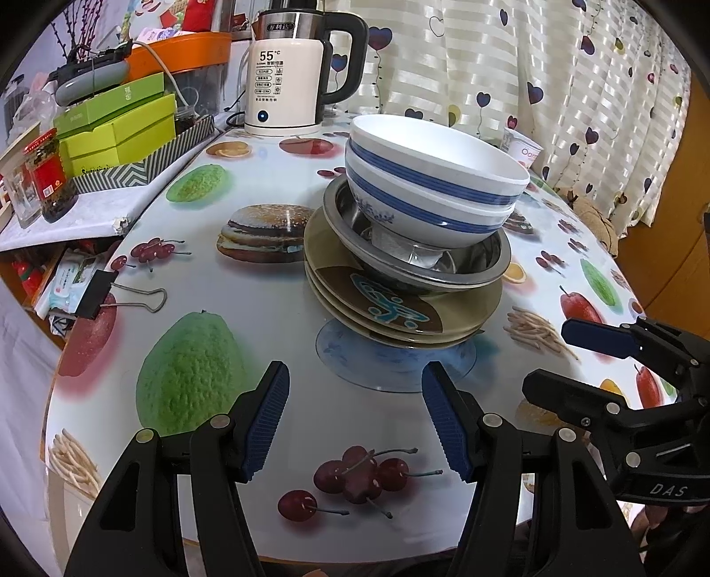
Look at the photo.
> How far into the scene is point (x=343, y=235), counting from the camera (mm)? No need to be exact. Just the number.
140
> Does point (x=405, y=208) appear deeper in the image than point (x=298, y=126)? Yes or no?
No
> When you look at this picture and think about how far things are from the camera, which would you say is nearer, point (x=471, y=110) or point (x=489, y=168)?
point (x=489, y=168)
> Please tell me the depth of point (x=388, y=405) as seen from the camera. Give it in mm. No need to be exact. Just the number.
149
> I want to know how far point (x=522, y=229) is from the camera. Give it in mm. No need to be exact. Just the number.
317
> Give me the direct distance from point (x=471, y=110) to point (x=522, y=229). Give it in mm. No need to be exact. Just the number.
473
